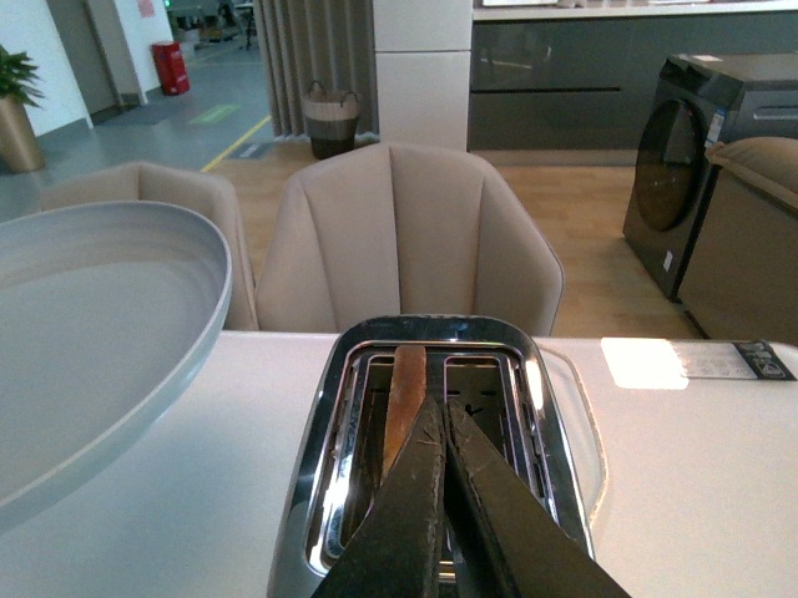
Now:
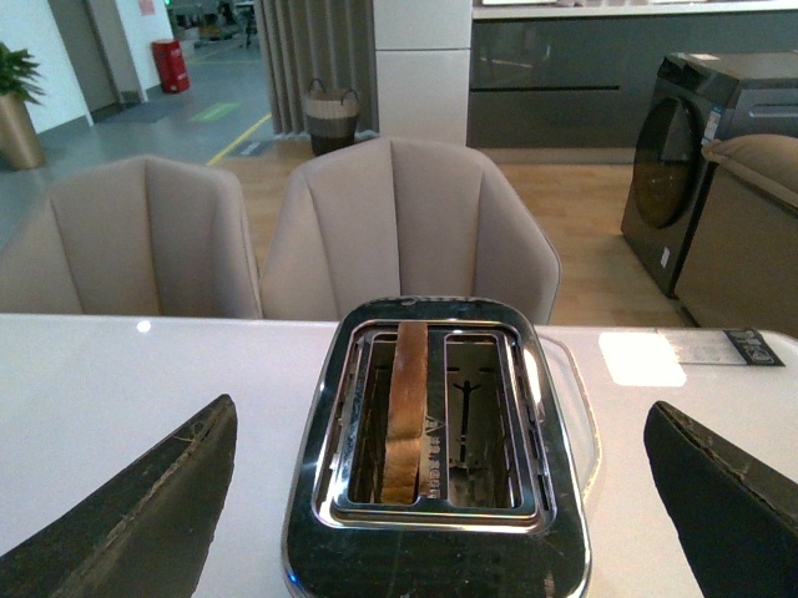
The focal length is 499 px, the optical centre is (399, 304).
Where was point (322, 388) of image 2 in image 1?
[315, 413]
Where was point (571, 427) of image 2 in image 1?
[576, 446]
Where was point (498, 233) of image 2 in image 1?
[499, 240]
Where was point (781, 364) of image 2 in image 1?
[792, 378]
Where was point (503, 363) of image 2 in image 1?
[506, 388]
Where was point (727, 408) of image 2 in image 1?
[738, 424]
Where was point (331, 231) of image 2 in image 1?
[328, 238]
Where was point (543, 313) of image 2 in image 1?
[546, 321]
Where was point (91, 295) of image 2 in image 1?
hidden
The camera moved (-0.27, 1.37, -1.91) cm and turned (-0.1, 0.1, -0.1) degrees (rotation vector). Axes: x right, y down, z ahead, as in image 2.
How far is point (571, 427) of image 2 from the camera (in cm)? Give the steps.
Same point in image 1: (576, 446)
Lens distortion: small
Corrected for the turn = (576, 446) rotated by (0.1, -0.1, 0.1) degrees = (575, 445)
Shift in y = 445 - 427 = 18 px
Pixels from centre = 445 - 304 = 141 px
Depth = (focal length × move down - pixels from centre × move ahead) / shift = (499 × 1.37 - 141 × (-1.91)) / 18 = (683.63 - (-269.31)) / 18 = 952.94 / 18 = 52.9 cm
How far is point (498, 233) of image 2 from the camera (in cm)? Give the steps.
Same point in image 1: (499, 240)
Lens distortion: small
Corrected for the turn = (499, 240) rotated by (0.1, -0.1, 0.1) degrees = (498, 239)
Shift in y = 239 - 233 = 6 px, too small to triangulate
Depth by eye ≈ 85.2 cm
